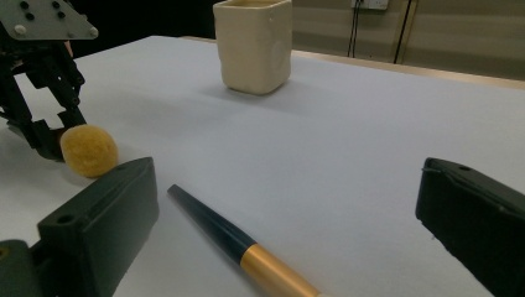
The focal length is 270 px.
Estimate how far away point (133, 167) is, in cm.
7.9
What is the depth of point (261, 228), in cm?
18.8
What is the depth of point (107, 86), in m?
0.419
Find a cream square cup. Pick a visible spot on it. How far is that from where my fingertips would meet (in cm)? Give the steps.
Where the fingertips would meet: pixel (283, 163), depth ≈ 11.2 cm
Cream square cup: pixel (251, 21), depth ≈ 30.3 cm
Forward = object depth − fingertip depth = 30.3 − 11.2 = 19.1 cm
Right of the fingertips ≈ -2.0 cm
Down from the fingertips ≈ -14.9 cm
Total distance = √(forward² + right² + down²) = √(19.1² + (-2.0)² + (-14.9)²) = 24.3 cm
